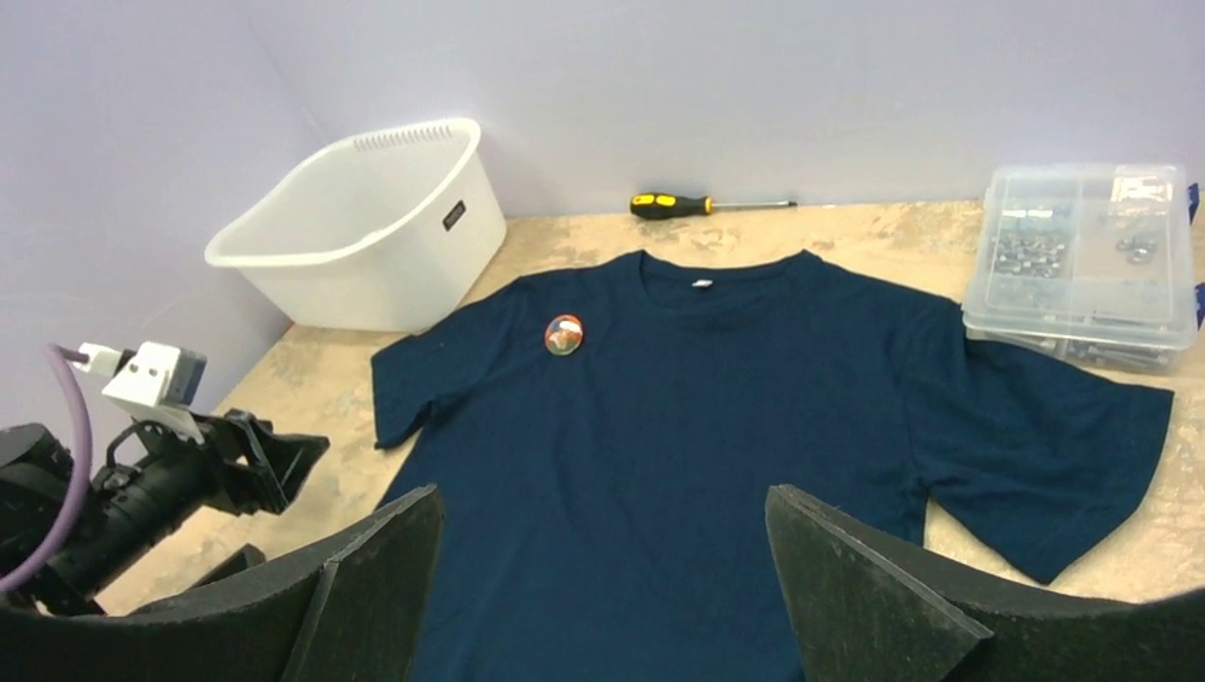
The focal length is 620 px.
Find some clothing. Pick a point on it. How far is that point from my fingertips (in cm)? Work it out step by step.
Where the fingertips would meet: at (603, 501), depth ≈ 14.6 cm
Clothing: at (796, 372), depth ≈ 52.7 cm
Ahead = object depth − fingertip depth = 52.7 − 14.6 = 38.1 cm
Right of the fingertips ≈ 15.9 cm
Down from the fingertips ≈ -1.5 cm
Distance = √(ahead² + right² + down²) = √(38.1² + 15.9² + (-1.5)²) = 41.3 cm
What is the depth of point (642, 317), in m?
0.637
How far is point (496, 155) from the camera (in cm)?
82.1
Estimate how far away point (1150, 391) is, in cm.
41.1
